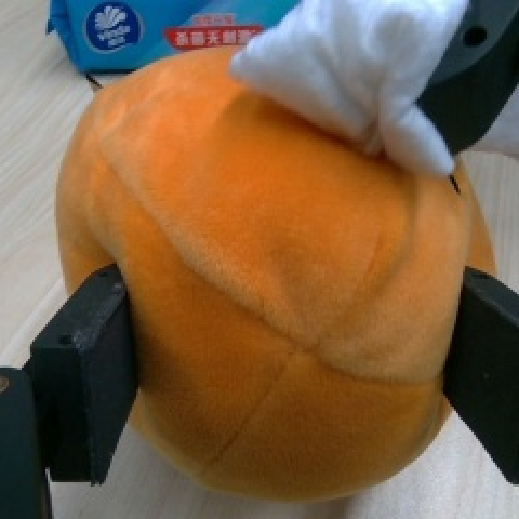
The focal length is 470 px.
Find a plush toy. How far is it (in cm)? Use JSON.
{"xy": [273, 249], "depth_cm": 6.9}
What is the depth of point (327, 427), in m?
0.076
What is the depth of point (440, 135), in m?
0.068
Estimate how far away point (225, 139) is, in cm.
7.3
